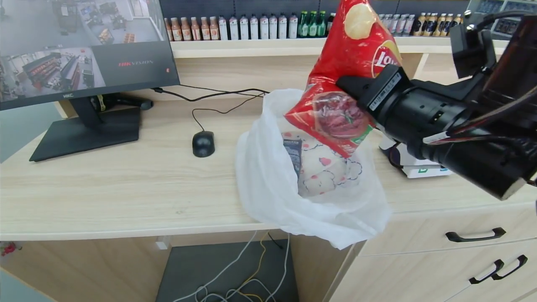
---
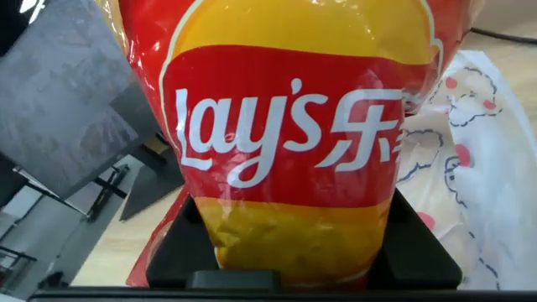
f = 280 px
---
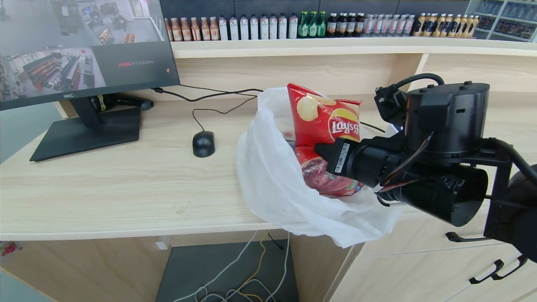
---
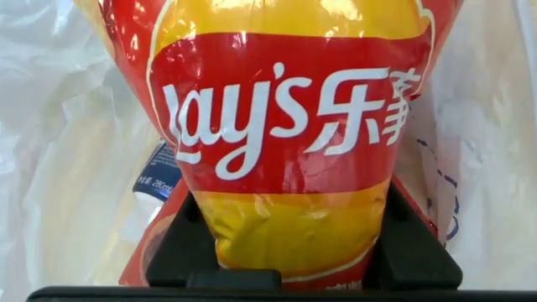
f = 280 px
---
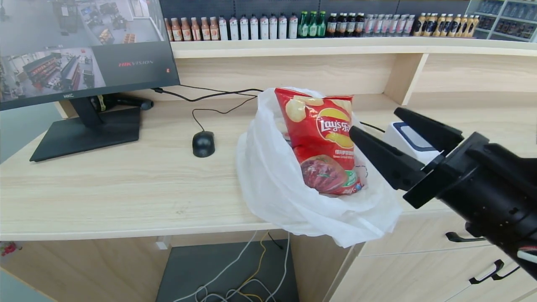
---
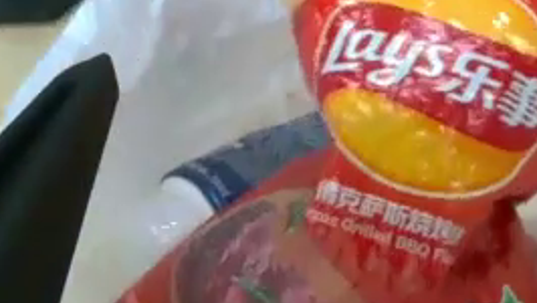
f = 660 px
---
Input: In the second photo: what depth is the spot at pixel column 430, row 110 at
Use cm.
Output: 26.3 cm
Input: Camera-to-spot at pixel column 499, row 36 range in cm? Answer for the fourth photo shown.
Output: 10.4 cm
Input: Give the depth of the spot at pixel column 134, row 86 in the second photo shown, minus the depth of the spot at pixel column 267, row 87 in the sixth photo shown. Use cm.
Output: 18.1 cm
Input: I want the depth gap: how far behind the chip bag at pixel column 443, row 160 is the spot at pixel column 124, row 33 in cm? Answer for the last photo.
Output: 6.0 cm
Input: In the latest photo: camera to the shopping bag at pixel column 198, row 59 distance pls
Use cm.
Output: 28.0 cm
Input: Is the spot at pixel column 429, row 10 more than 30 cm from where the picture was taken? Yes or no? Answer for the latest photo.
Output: no
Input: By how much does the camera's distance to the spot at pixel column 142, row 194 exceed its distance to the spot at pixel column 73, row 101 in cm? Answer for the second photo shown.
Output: 10.9 cm
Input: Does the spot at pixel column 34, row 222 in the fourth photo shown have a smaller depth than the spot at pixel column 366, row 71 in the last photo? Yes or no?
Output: no
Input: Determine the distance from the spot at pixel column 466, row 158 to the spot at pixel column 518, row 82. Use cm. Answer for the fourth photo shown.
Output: 3.3 cm
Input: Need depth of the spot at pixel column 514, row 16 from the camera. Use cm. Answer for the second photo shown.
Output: 31.0 cm
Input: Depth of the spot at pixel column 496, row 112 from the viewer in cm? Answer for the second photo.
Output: 18.6 cm
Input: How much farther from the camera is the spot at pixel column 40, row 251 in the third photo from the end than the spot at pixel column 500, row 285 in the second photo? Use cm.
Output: 10.6 cm
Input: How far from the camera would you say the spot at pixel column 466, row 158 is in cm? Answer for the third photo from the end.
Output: 10.3 cm
